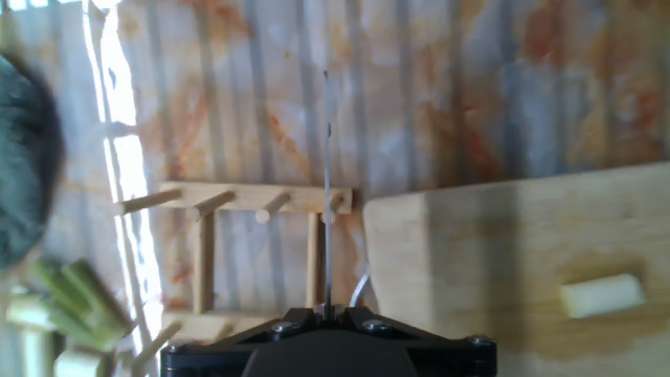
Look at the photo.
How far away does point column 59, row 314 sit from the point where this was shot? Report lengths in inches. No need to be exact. 15
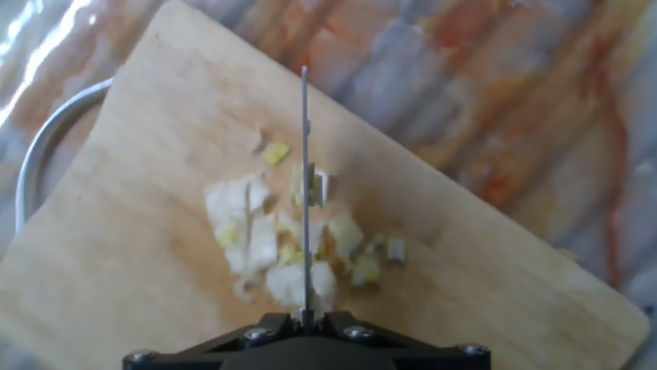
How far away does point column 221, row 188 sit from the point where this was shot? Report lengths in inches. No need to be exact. 12
